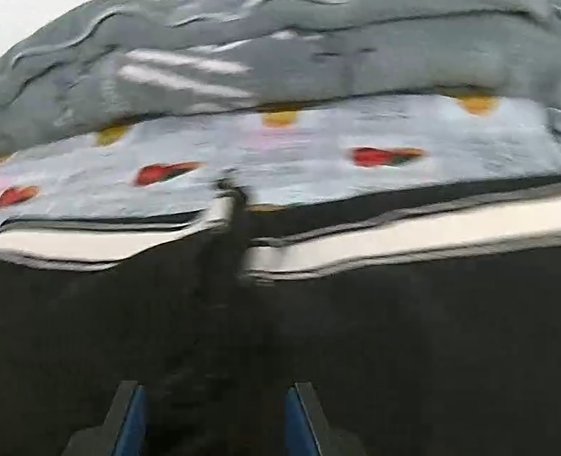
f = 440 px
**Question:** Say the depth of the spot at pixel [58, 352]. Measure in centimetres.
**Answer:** It's 21.7 cm away.

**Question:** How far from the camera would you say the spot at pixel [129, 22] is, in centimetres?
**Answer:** Looks like 55.9 cm.

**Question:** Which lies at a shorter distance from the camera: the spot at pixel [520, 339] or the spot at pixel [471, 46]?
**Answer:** The closer one is the spot at pixel [520, 339].

